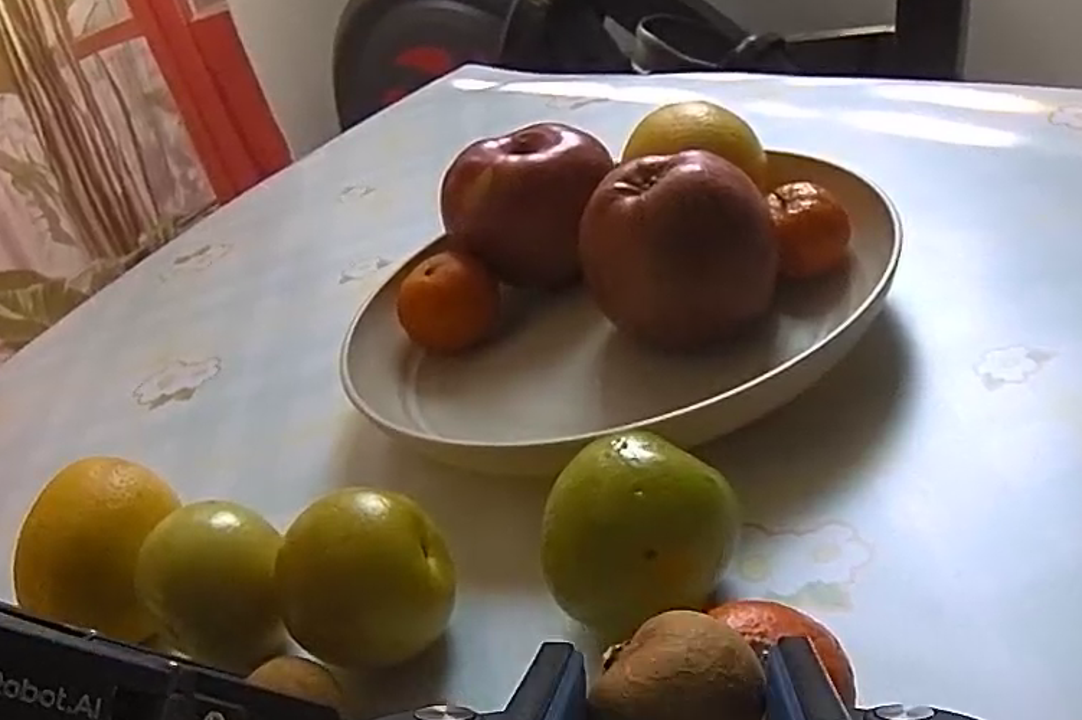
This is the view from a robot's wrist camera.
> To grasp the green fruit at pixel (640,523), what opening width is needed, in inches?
I'd estimate 1.7in.
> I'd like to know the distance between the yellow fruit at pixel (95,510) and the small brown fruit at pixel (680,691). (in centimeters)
roughly 22.1cm
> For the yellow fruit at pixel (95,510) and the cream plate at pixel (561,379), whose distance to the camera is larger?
It's the cream plate.
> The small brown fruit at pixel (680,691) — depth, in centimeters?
About 13.5cm.
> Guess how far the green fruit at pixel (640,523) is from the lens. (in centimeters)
Around 24.3cm.
